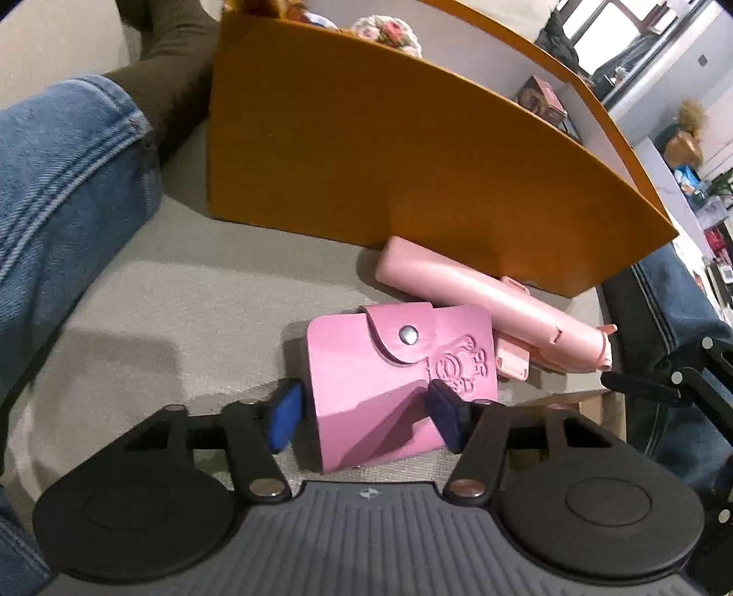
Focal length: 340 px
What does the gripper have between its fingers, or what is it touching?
The pink wallet, or just about to grip it
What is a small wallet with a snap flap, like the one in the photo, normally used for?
Holding money and cards
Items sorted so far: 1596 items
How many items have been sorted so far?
1596 items
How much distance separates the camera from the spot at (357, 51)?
Approximately 92 millimeters.
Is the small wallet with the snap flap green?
No, the wallet is pink.
